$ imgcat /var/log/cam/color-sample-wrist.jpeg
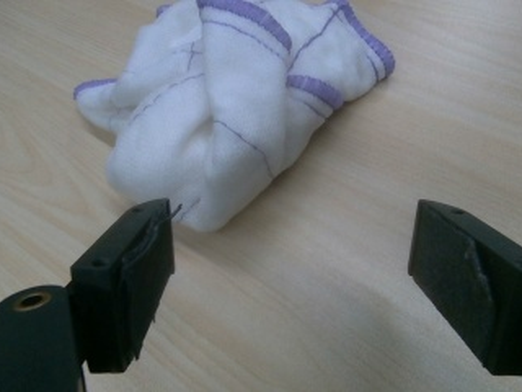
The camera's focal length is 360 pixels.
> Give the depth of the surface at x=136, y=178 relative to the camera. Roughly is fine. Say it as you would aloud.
fourteen centimetres
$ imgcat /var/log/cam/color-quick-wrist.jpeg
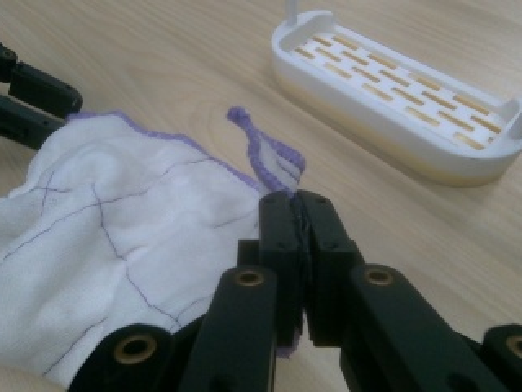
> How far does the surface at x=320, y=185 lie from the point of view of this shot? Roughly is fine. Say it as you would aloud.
twenty centimetres
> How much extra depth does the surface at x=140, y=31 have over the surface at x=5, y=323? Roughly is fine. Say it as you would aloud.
nineteen centimetres
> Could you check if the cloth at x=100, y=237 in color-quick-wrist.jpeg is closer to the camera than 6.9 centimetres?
nope
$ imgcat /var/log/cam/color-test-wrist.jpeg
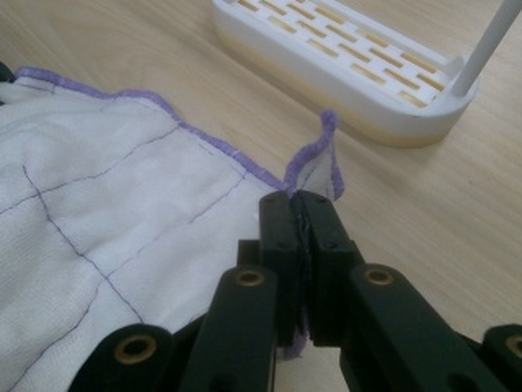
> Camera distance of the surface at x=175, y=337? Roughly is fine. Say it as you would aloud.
six centimetres
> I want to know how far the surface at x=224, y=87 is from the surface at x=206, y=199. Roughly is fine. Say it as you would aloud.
eight centimetres
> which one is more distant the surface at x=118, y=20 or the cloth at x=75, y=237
the surface at x=118, y=20
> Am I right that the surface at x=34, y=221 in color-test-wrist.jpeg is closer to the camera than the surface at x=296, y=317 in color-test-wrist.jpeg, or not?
nope
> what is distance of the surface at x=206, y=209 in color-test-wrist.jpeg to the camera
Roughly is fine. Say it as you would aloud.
sixteen centimetres
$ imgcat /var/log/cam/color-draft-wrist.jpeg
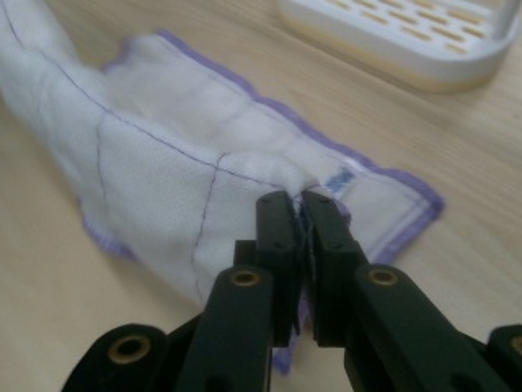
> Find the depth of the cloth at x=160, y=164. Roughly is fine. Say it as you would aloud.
fifteen centimetres
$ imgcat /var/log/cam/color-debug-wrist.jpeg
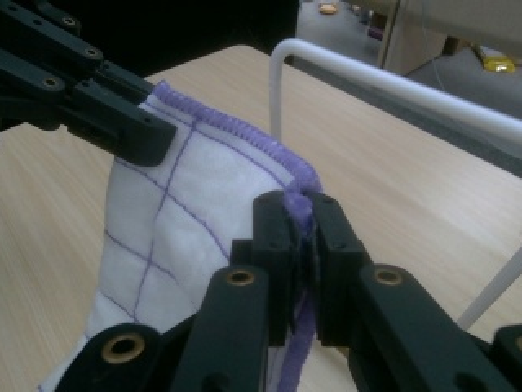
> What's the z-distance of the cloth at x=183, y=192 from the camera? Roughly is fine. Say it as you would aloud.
fifteen centimetres
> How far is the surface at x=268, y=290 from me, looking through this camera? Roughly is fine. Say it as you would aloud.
seven centimetres
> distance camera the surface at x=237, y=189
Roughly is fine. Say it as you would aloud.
thirteen centimetres
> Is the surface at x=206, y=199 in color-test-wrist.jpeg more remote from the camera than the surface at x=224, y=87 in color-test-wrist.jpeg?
nope
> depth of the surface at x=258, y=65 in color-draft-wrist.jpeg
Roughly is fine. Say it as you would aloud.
twenty-six centimetres
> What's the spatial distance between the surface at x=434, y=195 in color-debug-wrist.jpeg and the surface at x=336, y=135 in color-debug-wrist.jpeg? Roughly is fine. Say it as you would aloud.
fourteen centimetres
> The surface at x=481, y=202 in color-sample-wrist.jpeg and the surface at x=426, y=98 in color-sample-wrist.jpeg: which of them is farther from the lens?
the surface at x=426, y=98 in color-sample-wrist.jpeg
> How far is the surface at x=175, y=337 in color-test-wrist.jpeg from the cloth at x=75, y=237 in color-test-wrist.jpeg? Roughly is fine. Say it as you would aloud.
eleven centimetres
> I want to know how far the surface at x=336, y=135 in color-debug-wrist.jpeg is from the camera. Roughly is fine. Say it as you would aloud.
forty-five centimetres
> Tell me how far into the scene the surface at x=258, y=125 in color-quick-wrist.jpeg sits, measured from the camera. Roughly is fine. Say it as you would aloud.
twenty-three centimetres
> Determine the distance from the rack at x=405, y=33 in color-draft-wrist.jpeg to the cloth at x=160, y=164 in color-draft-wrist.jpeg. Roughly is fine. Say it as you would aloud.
eighteen centimetres
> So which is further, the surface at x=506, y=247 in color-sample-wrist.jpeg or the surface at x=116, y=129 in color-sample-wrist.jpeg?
the surface at x=116, y=129 in color-sample-wrist.jpeg
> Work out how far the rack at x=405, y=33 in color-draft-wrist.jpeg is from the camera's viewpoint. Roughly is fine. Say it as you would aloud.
twenty-three centimetres
